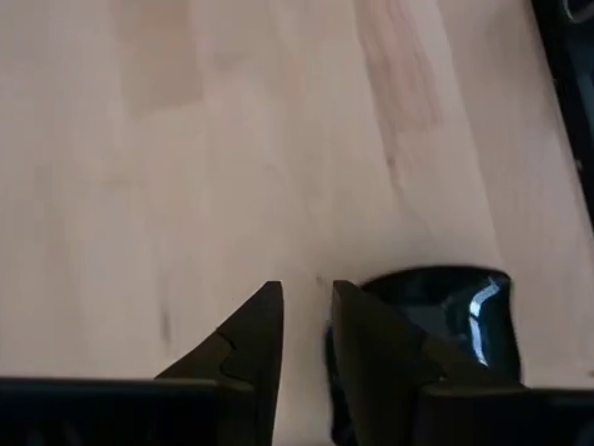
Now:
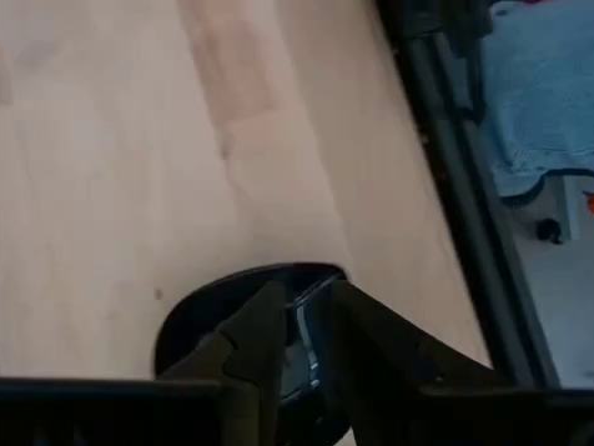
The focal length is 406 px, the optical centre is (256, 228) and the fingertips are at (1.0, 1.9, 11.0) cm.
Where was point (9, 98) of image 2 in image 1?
[201, 95]
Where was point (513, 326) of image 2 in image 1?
out of view
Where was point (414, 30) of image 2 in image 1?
[585, 64]
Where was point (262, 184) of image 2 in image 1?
[424, 191]
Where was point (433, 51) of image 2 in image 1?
out of view
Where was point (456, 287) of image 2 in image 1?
out of view
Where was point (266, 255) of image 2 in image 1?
[425, 255]
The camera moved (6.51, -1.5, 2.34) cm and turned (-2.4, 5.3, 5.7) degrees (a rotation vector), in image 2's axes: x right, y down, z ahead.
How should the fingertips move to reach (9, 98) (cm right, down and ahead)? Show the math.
Same point in image 1: (201, 95)
Lens distortion: small
With the camera's turn undone = (201, 95) rotated by (2.4, -5.3, -5.7) degrees = (147, 81)
Parallax in x = 147 - 9 = 138 px
Pixels from centre = 147 - 256 = -109 px
Depth = (focal length · move right - pixels from centre · move ahead) / parallax = (406 · 6.51 - (-109) · 2.34) / 138 = (2643.06 - (-255.06)) / 138 = 2898.12 / 138 = 21.0 cm
Right of the camera ≈ -13.0 cm
Down from the camera ≈ -6.9 cm
From the fingertips = (right, down, depth) - fingertips = (-13.0, -6.9, 21.0) - (1.0, 1.9, 11.0) = (-14.0, -8.8, 10.0) cm
Between the fingers? no
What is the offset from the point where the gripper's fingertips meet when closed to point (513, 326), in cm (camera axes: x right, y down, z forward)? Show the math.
Same point in image 1: out of view, so can't triangulate
Estimated depth ≈ 20.5 cm
Right of the camera = (x - centre x) · depth / focal length = (513 - 256) · 20.5 / 406 = 13.0 cm
Down from the camera = (y - centre y) · depth / focal length = (326 - 228) · 20.5 / 406 = 4.9 cm
From the fingertips = (right, down, depth) - fingertips = (13.0, 4.9, 20.5) - (1.0, 1.9, 11.0) = (12.0, 3.0, 9.5) cm
Between the fingers? no
